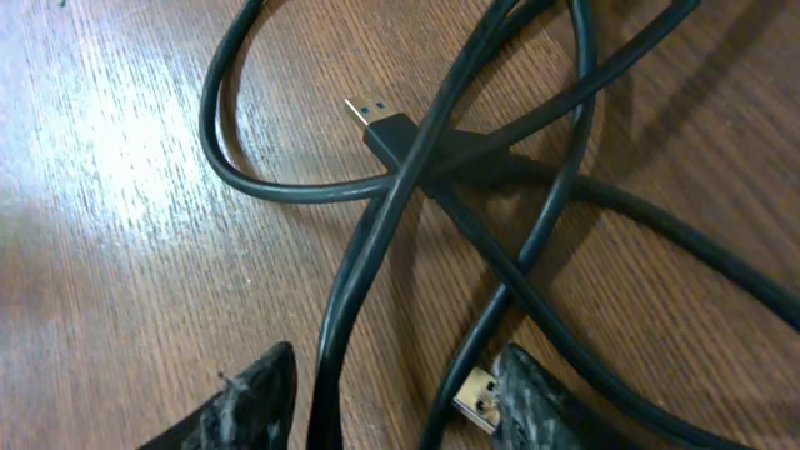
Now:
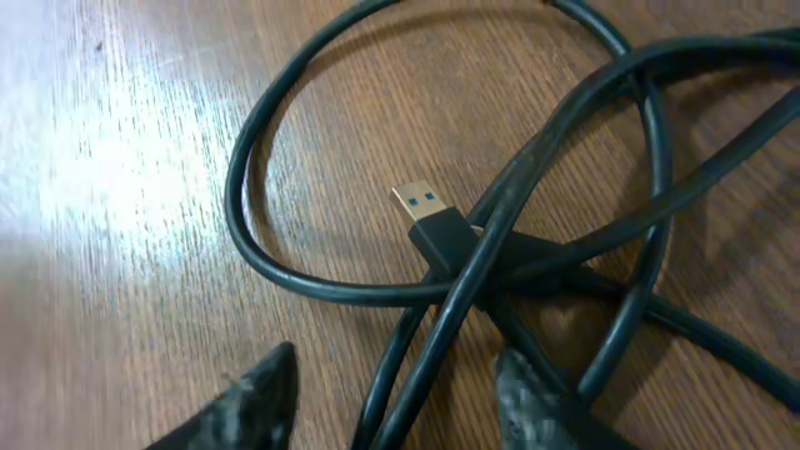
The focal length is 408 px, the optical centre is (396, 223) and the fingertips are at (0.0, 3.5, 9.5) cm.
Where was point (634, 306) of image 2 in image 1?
[563, 183]
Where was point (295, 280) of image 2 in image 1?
[266, 188]
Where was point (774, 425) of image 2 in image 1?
[682, 271]
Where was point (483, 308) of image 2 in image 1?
[431, 196]
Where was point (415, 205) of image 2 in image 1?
[367, 113]
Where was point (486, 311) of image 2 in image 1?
[436, 200]
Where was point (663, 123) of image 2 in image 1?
[588, 17]
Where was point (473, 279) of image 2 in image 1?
[414, 164]
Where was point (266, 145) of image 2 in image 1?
[234, 80]
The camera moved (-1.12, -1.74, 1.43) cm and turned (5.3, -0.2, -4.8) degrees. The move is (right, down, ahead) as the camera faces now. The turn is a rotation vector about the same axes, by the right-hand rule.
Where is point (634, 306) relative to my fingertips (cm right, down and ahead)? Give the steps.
Same point in image 1: (563, 183)
Lens distortion: small
With the camera's turn undone = (563, 183) rotated by (-5.3, 0.2, 4.8) degrees = (565, 235)
Disparity in y = 235 − 306 = -71 px
Pixels from centre = 235 − 223 = 12 px
Depth = (focal length × move down − pixels from centre × move ahead) / disparity = (408 × (-1.74) − 12 × 1.43) / (-71) = (-709.92 − 17.16) / (-71) = -727.08 / (-71) = 10.2 cm
Right of the camera = (x − centre x) × depth / focal length = (634 − 396) × 10.2 / 408 = 6.0 cm
Down from the camera = (y − centre y) × depth / focal length = (306 − 223) × 10.2 / 408 = 2.1 cm
Offset = (right, down, depth) − fingertips = (6.0, 2.1, 10.2) − (0.0, 3.5, 9.5) = (6.0, -1.4, 0.7) cm
Between the fingers? no
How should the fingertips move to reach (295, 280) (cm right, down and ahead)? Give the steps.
Same point in image 1: (266, 188)
Lens distortion: small
With the camera's turn undone = (266, 188) rotated by (-5.3, 0.2, 4.8) degrees = (270, 215)
Disparity in y = 215 − 280 = -65 px
Pixels from centre = 215 − 223 = -8 px
Depth = (focal length × move down − pixels from centre × move ahead) / disparity = (408 × (-1.74) − (-8) × 1.43) / (-65) = (-709.92 − (-11.44)) / (-65) = -698.48 / (-65) = 10.7 cm
Right of the camera = (x − centre x) × depth / focal length = (295 − 396) × 10.7 / 408 = -2.6 cm
Down from the camera = (y − centre y) × depth / focal length = (280 − 223) × 10.7 / 408 = 1.5 cm
Offset = (right, down, depth) − fingertips = (-2.6, 1.5, 10.7) − (0.0, 3.5, 9.5) = (-2.6, -2.0, 1.2) cm
Between the fingers? no
